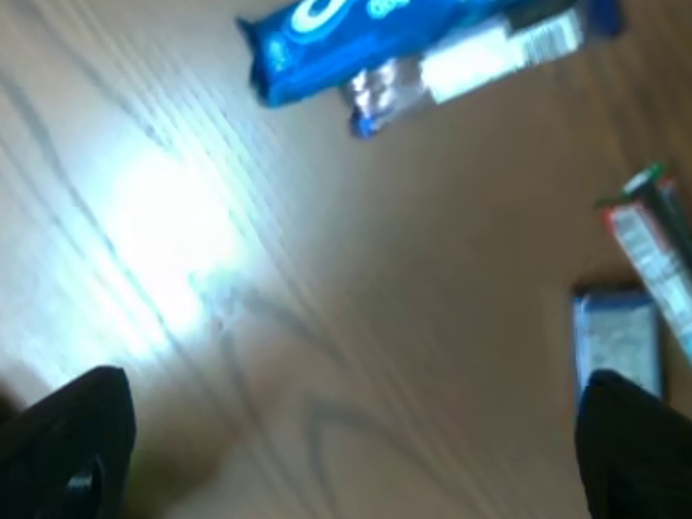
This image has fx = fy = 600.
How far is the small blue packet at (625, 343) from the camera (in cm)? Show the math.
Physical size ≈ 4.2 cm
Edge pixels: (574, 343), (659, 343)
Apparent size = 659 - 574 = 85 px
Distance from the camera = focal length · physical size / apparent size = 600 · 4.2 / 85 = 29.6 cm
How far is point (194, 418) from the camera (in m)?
0.36
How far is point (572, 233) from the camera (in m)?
0.32
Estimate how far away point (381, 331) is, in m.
0.34
